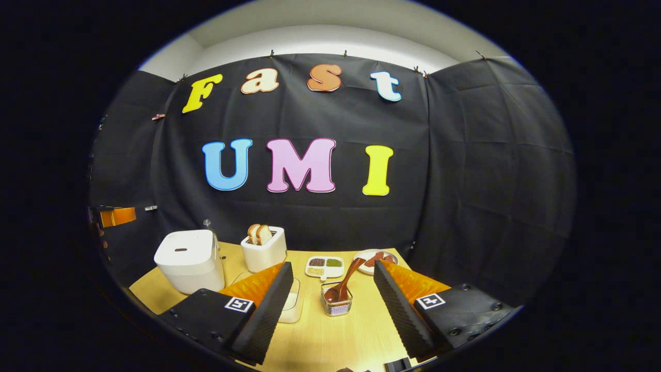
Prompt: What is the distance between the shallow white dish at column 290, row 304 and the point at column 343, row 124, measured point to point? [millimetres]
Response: 956 mm

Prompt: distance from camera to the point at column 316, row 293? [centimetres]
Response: 47.2 cm

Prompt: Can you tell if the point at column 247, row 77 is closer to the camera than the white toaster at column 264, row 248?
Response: No

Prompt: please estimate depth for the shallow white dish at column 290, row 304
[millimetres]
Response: 397 mm

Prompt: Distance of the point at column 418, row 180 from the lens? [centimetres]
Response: 91.9 cm

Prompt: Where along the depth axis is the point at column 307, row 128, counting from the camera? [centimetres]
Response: 82.4 cm

